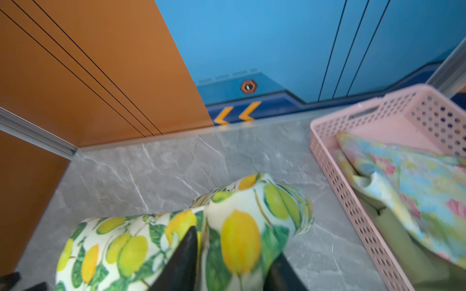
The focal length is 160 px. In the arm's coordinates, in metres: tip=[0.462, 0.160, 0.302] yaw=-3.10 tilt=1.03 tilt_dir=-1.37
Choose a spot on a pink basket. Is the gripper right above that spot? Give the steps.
Pink basket: pixel (335, 176)
Spot straight below the gripper: (228, 235)
Error right in the picture ≈ 0.159 m
Error up in the picture ≈ 0.112 m
Picture right, in the arm's axes = (cos(yaw), sin(yaw)) = (cos(-3.10), sin(-3.10)) = (-0.999, -0.042)
Picture up, in the arm's axes = (-sin(yaw), cos(yaw)) = (0.042, -0.999)
Move = error right × picture right + error up × picture up = 0.159 × (-0.999, -0.042) + 0.112 × (0.042, -0.999) = (-0.154, -0.119) m
Target = tip + move = (0.462, 0.160) + (-0.154, -0.119) = (0.308, 0.041) m
Length of the move = √((-0.154)² + (-0.119)²) = 0.195 m
Lined up (within 0.02 m)? 0.195 ≥ 0.02, so no
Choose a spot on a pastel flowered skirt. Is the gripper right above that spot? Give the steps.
Pastel flowered skirt: pixel (416, 181)
Spot straight below the gripper: (228, 235)
Error right in the picture ≈ 0.299 m
Error up in the picture ≈ 0.100 m
Picture right, in the arm's axes = (cos(yaw), sin(yaw)) = (cos(-3.10), sin(-3.10)) = (-0.999, -0.042)
Picture up, in the arm's axes = (-sin(yaw), cos(yaw)) = (0.042, -0.999)
Move = error right × picture right + error up × picture up = 0.299 × (-0.999, -0.042) + 0.100 × (0.042, -0.999) = (-0.295, -0.112) m
Target = tip + move = (0.462, 0.160) + (-0.295, -0.112) = (0.167, 0.048) m
Length of the move = √((-0.295)² + (-0.112)²) = 0.316 m
Lined up (within 0.02 m)? 0.316 ≥ 0.02, so no
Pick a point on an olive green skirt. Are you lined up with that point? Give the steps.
Olive green skirt: pixel (393, 239)
Spot straight below the gripper: (228, 235)
Error right in the picture ≈ 0.188 m
Error up in the picture ≈ 0.007 m (as if seen from straight overhead; perspective puts the point's pixel below the landing spot)
Picture right, in the arm's axes = (cos(yaw), sin(yaw)) = (cos(-3.10), sin(-3.10)) = (-0.999, -0.042)
Picture up, in the arm's axes = (-sin(yaw), cos(yaw)) = (0.042, -0.999)
Move = error right × picture right + error up × picture up = 0.188 × (-0.999, -0.042) + 0.007 × (0.042, -0.999) = (-0.188, -0.015) m
Target = tip + move = (0.462, 0.160) + (-0.188, -0.015) = (0.274, 0.145) m
Length of the move = √((-0.188)² + (-0.015)²) = 0.189 m
Lined up (within 0.02 m)? 0.189 ≥ 0.02, so no
